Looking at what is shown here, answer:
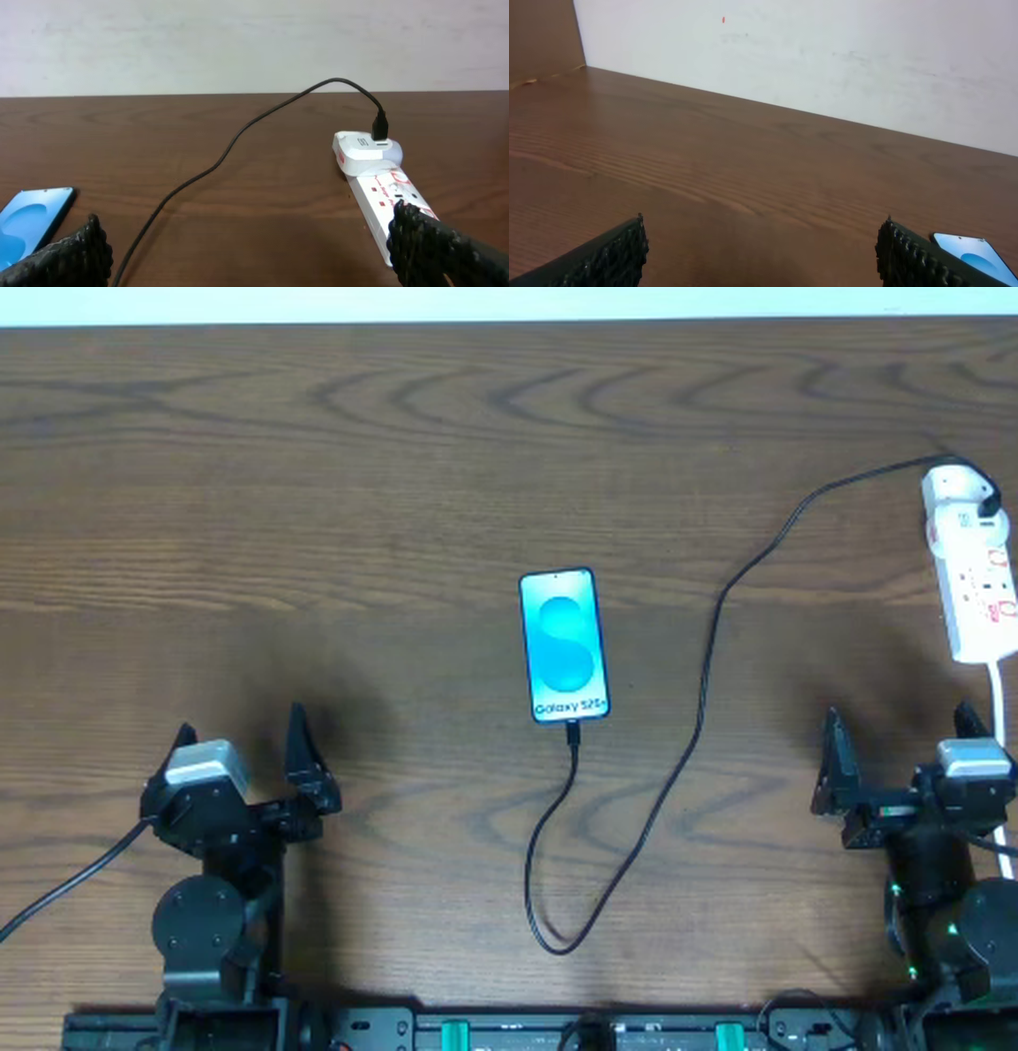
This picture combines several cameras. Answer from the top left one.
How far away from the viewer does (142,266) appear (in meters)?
0.271

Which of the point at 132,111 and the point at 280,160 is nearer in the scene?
the point at 280,160

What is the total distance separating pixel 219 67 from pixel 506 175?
1.625ft

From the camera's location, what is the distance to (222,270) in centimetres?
26.9

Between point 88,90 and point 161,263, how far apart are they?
0.499 m

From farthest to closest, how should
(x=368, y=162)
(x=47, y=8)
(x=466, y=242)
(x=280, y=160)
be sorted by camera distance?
(x=47, y=8)
(x=280, y=160)
(x=368, y=162)
(x=466, y=242)

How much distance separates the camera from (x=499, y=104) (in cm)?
57.1

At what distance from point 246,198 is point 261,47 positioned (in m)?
0.342

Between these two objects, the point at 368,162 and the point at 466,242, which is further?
the point at 368,162

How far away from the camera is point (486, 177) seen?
0.382 m

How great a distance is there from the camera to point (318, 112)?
0.547m

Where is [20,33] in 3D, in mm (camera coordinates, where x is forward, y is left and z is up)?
(548, 473, 223)

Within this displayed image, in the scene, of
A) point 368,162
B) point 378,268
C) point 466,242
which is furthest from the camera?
point 368,162

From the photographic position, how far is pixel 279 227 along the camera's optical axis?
0.312 meters

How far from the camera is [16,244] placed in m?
0.280

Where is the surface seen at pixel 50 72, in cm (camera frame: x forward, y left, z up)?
(59.1, 44.1, 15.5)

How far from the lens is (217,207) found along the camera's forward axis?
0.337 meters

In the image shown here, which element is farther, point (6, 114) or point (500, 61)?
point (500, 61)

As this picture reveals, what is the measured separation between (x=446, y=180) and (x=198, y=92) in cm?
47.1

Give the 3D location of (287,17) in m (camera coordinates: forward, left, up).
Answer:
(0.542, -0.062, 0.240)

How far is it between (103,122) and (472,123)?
0.655m

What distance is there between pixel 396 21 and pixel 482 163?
0.299 meters

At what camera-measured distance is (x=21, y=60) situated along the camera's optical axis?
22.73 inches
